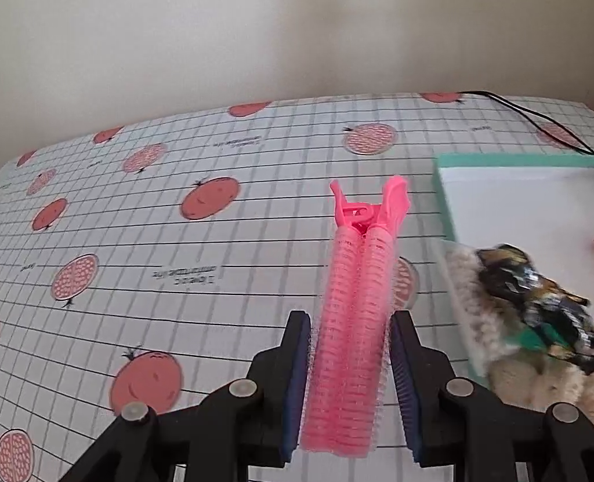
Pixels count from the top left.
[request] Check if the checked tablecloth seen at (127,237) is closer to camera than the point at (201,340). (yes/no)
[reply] No
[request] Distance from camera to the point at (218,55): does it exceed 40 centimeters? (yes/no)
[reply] Yes
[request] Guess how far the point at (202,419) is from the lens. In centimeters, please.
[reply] Roughly 7.0 centimeters from the viewpoint.
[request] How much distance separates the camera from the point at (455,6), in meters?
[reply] It's about 0.409 meters away.
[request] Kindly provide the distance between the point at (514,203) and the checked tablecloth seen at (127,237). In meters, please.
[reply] About 0.409 meters.
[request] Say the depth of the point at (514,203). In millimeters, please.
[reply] 297 millimeters or so.
